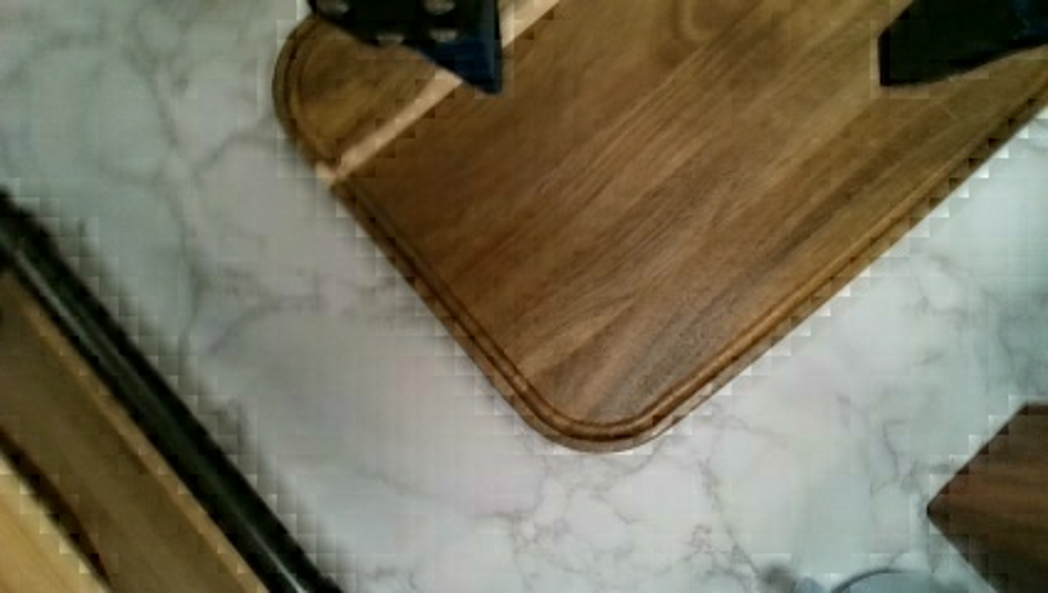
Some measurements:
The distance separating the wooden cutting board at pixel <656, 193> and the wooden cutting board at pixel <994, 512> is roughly 9.0 inches.
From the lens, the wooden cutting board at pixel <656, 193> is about 16.6 inches away.
